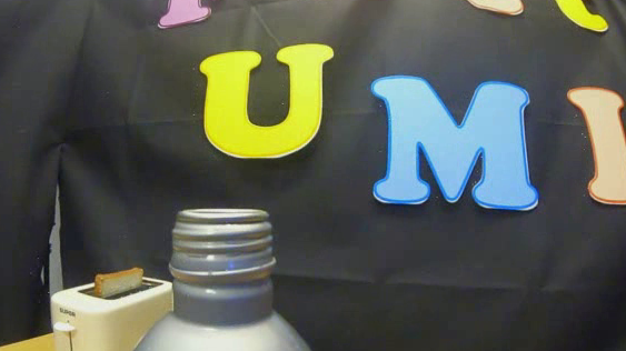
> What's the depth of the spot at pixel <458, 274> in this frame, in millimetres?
637 millimetres.
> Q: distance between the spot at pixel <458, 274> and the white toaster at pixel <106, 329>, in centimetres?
61.4 centimetres.
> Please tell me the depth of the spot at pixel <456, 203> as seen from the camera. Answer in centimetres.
66.6 centimetres.
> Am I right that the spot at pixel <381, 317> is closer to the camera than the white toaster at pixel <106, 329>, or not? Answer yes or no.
No.
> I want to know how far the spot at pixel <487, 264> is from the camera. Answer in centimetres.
62.8 centimetres.
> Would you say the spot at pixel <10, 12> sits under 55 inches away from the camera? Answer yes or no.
Yes.
